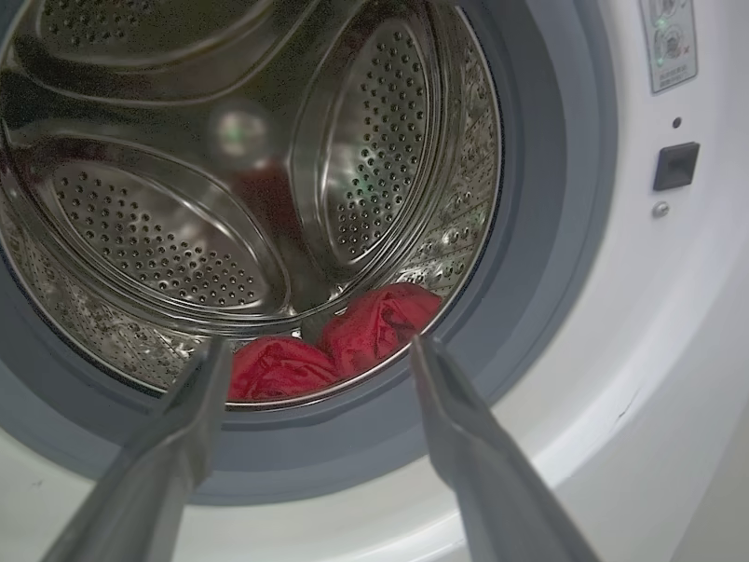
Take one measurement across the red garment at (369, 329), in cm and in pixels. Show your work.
Actual size ≈ 10.7 cm
Edge pixels: (330, 356), (426, 291)
Apparent size = √((426 − 330)² + (356 − 291)²) = 116 px
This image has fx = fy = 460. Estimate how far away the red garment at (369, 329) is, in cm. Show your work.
Depth = focal length × actual size ÷ apparent size = 460 × 10.7 ÷ 116 = 42.4 cm
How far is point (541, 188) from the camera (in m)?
0.25
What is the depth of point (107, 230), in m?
0.57
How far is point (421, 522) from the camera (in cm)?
34.1
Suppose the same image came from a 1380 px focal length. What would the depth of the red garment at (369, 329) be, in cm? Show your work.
Depth = focal length × actual size ÷ apparent size = 1380 × 10.7 ÷ 116 = 127.3 cm
